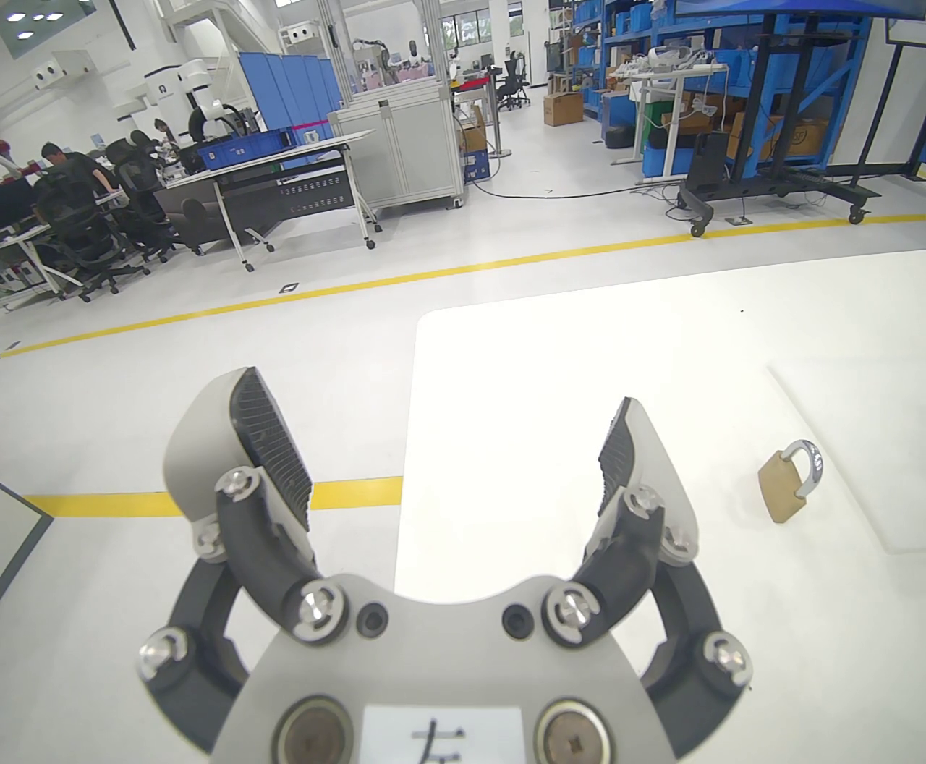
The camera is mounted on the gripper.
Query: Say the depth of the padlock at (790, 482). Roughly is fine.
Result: 9 in
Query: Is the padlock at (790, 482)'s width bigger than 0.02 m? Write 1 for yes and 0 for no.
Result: 1
